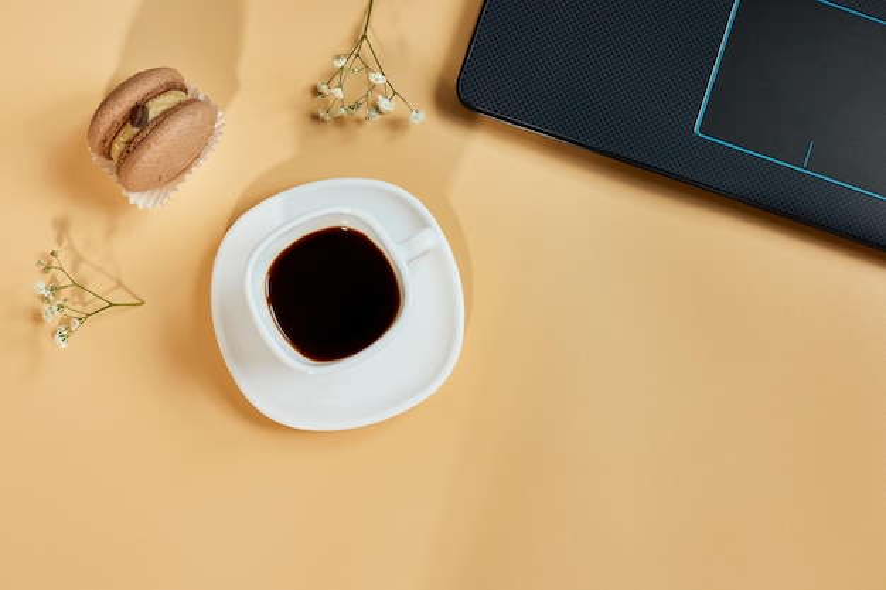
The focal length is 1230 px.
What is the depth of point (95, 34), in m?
0.610
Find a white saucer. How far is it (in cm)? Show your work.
Position in the image: (381, 368)
Edge pixels: (211, 303), (463, 331)
Size in the image = √((463 − 211)² + (331 − 303)²) = 254 px
True size ≈ 12.3 cm
Depth = focal length × true size ÷ size in the image = 1230 × 12.3 ÷ 254 = 59.6 cm
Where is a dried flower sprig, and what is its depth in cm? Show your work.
Position in the image: (65, 302)
Edge pixels: (38, 280), (142, 304)
Size in the image = √((142 − 38)² + (304 − 280)²) = 107 px
True size ≈ 5.2 cm
Depth = focal length × true size ÷ size in the image = 1230 × 5.2 ÷ 107 = 59.8 cm
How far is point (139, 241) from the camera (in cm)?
60.7
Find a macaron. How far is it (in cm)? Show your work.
Position in the image: (152, 129)
Edge pixels: (105, 159), (198, 98)
Size in the image = √((198 − 105)² + (159 − 98)²) = 111 px
True size ≈ 5.1 cm
Depth = focal length × true size ÷ size in the image = 1230 × 5.1 ÷ 111 = 56.5 cm
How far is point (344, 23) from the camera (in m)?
0.618
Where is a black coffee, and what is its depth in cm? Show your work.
Position in the image: (333, 293)
Edge pixels: (275, 319), (392, 268)
Size in the image = √((392 − 275)² + (319 − 268)²) = 128 px
True size ≈ 6.1 cm
Depth = focal length × true size ÷ size in the image = 1230 × 6.1 ÷ 128 = 58.6 cm
